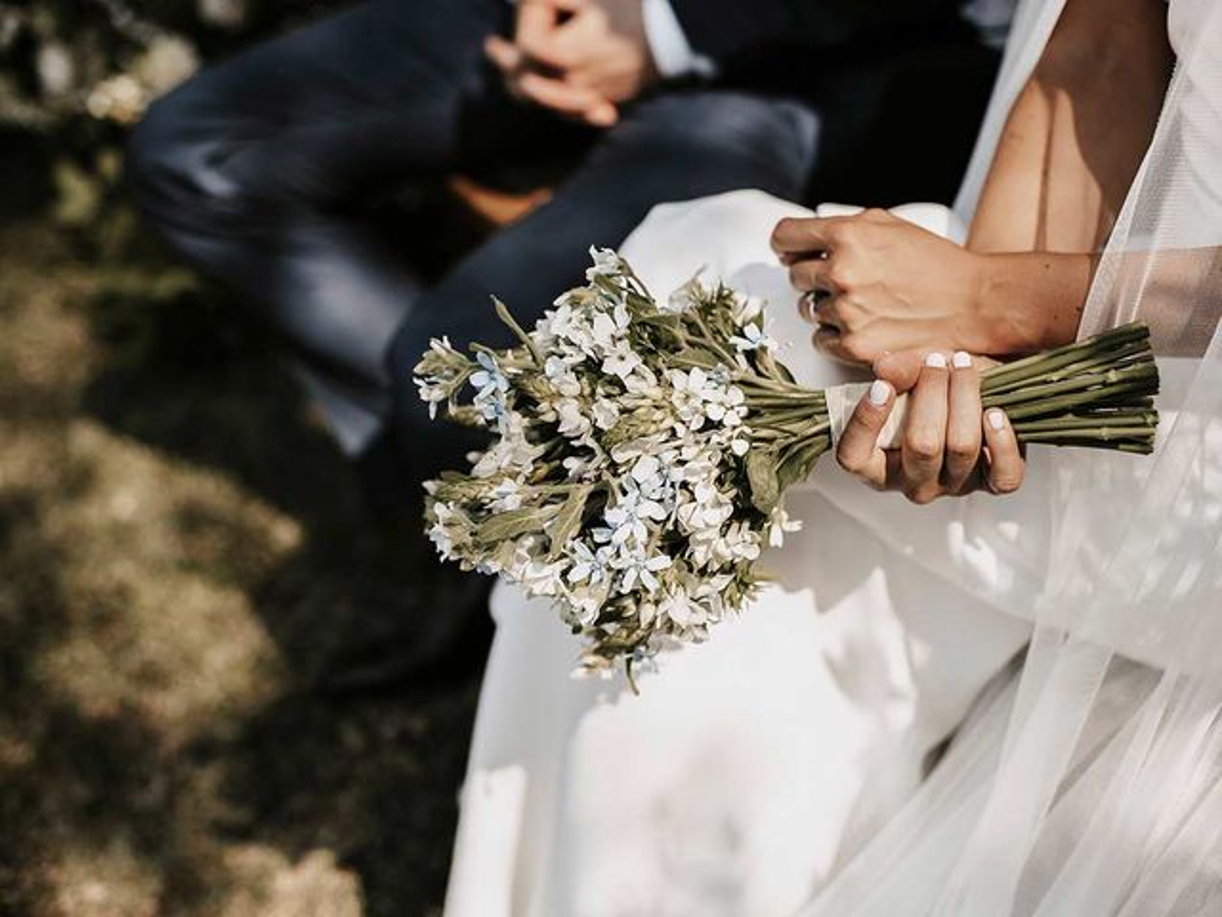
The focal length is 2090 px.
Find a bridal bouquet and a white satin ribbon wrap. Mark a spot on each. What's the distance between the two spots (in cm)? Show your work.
Bridal bouquet: pixel (686, 451), depth ≈ 96.6 cm
White satin ribbon wrap: pixel (850, 404), depth ≈ 100.0 cm
Gap in the image plane ≈ 8.3 cm
Depth gap = 100.0 − 96.6 = 3.4 cm
Distance = √(gap in the image plane² + depth gap²) = √(8.3² + 3.4²) = 9.0 cm
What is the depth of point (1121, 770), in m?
1.009
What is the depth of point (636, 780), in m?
1.111
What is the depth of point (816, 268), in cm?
103.7
